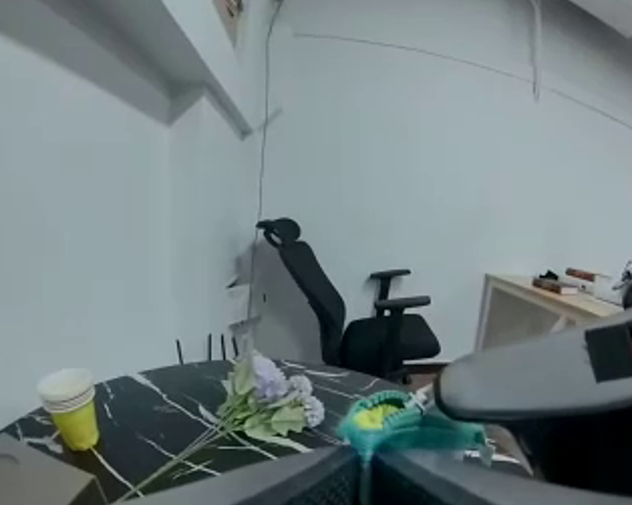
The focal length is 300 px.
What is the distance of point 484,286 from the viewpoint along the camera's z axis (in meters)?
1.845

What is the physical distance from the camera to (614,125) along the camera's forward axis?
1709 mm

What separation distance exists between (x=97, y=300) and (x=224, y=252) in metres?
0.780

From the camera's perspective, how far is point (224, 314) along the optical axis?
1.416 metres

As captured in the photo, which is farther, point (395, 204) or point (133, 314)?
point (395, 204)

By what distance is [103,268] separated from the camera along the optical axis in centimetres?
67.9

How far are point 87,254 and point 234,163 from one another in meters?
0.999

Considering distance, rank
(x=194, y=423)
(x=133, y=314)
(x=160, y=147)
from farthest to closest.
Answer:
(x=160, y=147) > (x=133, y=314) > (x=194, y=423)

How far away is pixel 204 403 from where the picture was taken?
0.461 meters

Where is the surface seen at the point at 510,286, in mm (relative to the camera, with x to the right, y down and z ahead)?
(1154, 180, 1586)

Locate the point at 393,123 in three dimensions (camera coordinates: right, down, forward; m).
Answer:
(0.437, -0.768, 1.718)

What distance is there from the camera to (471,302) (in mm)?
1859

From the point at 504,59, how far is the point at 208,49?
1887mm

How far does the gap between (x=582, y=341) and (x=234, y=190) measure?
1.571m

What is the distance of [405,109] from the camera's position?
1.709m

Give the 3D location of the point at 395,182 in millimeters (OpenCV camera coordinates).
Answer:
(460, -424, 1754)

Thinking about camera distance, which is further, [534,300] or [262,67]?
[262,67]

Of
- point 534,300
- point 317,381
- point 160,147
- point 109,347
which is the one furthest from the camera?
point 534,300

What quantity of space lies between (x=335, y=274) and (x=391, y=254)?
363 millimetres

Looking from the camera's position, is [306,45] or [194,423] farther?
[306,45]

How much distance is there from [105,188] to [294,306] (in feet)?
4.185

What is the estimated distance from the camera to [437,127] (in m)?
1.722

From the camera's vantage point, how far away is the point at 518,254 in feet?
5.986
